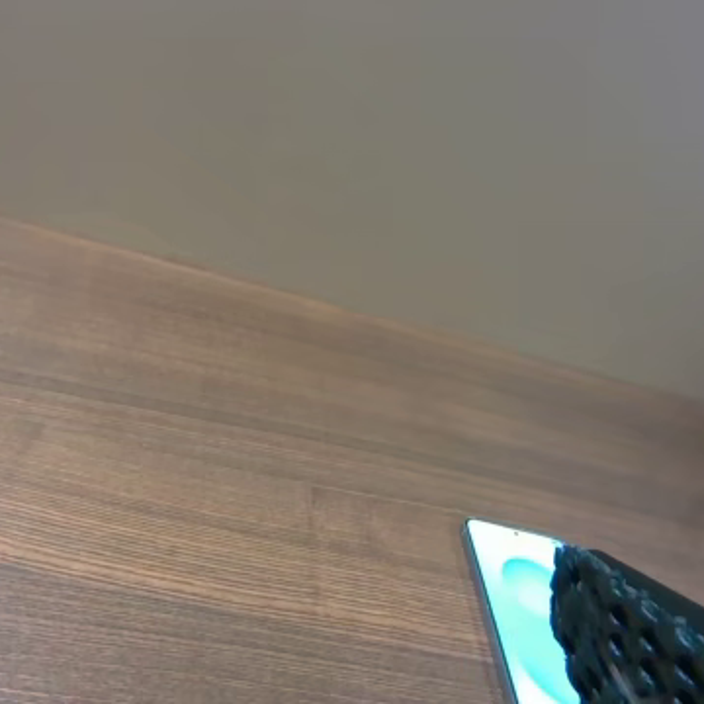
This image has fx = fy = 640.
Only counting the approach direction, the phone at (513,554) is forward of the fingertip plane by 21.6cm.
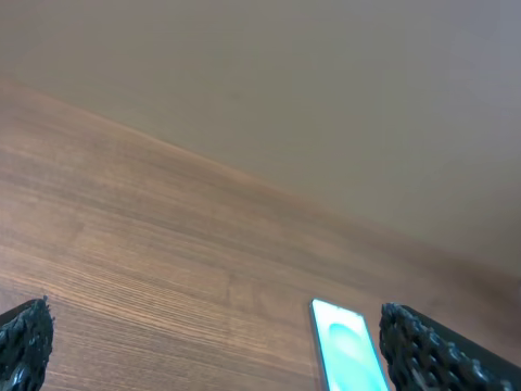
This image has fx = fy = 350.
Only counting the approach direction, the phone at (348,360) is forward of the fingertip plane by 16.8cm.
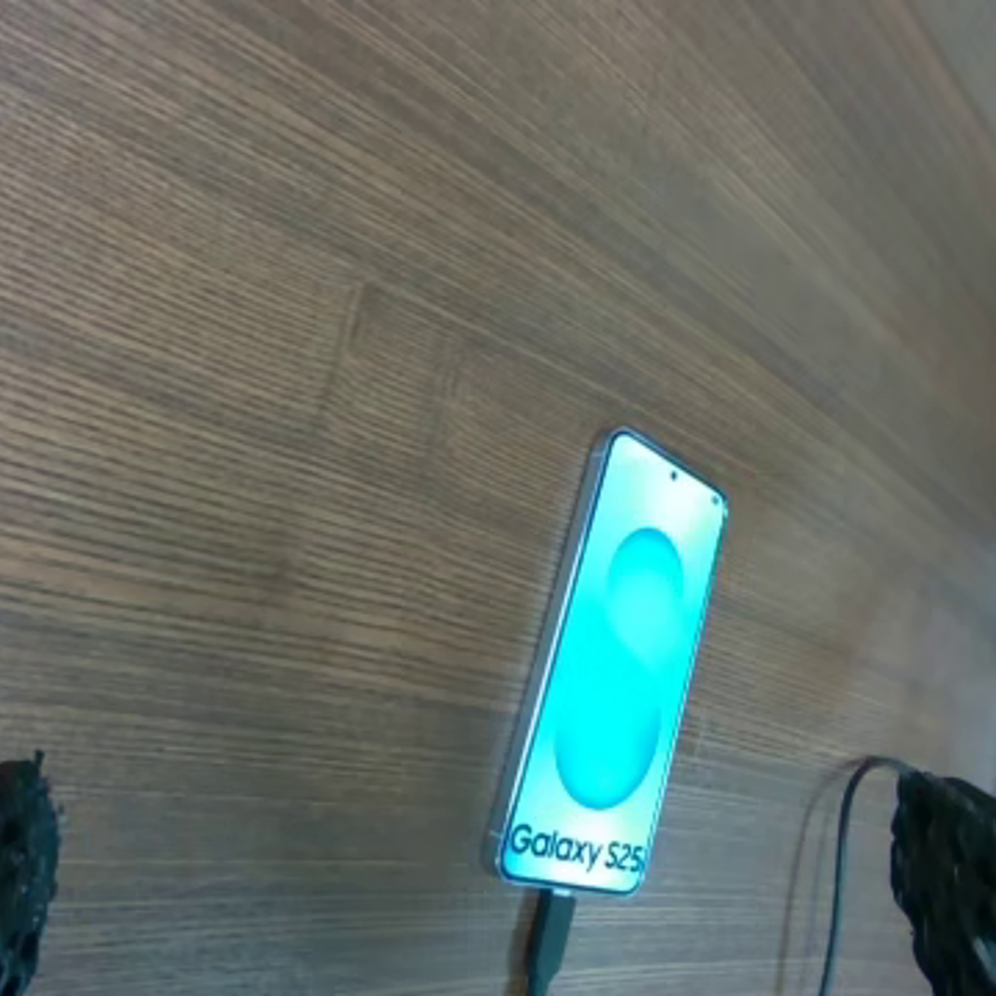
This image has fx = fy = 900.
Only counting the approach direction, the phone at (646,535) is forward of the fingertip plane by 19.7cm.
